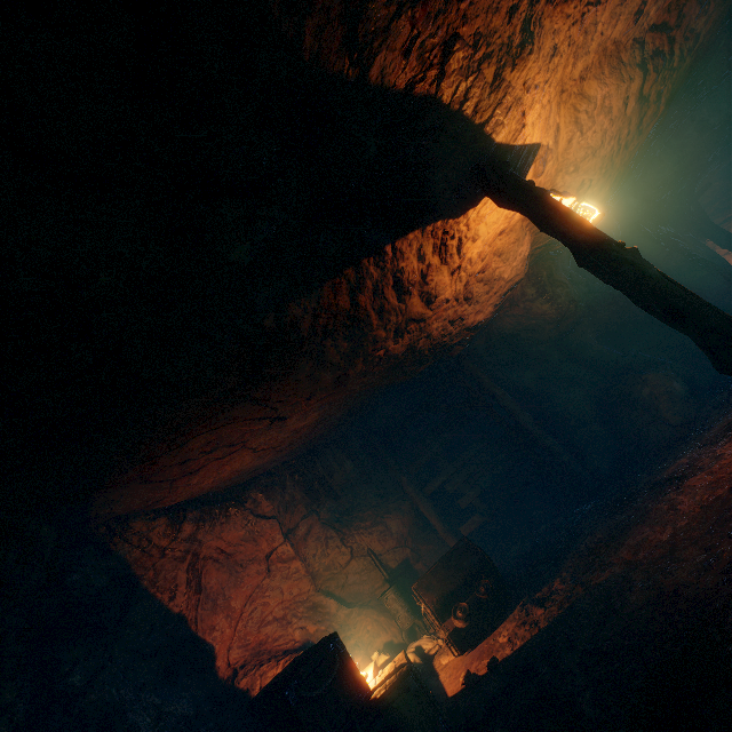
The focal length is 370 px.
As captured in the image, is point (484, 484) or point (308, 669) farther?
point (484, 484)

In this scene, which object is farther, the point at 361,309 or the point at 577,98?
the point at 577,98

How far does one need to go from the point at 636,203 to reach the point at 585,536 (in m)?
10.7

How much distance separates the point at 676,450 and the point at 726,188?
55.7 ft

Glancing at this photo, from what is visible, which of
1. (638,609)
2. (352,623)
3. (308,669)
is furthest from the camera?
(352,623)

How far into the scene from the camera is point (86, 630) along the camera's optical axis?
5.68 meters

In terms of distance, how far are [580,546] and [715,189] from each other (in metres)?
19.7

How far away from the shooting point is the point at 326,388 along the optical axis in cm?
571

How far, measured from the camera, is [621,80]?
231 inches

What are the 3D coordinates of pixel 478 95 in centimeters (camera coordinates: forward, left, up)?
(374, -115, 276)

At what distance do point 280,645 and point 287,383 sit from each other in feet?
22.2

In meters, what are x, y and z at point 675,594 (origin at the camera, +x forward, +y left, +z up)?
(3.76, -3.18, -2.35)

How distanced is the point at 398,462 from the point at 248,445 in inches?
193

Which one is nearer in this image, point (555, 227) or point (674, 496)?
point (555, 227)

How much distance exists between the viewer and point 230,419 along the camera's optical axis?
5047mm

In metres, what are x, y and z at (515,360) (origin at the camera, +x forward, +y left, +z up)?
(10.76, -4.39, 0.15)

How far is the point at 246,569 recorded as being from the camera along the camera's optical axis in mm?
8680

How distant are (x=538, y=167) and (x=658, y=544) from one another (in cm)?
596

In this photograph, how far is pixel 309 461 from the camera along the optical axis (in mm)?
10039

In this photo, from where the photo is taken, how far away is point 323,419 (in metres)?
8.55

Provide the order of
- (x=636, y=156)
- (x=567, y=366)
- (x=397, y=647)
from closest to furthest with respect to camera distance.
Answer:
(x=636, y=156) < (x=397, y=647) < (x=567, y=366)

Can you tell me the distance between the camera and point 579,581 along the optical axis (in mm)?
5422

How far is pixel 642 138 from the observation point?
278 inches
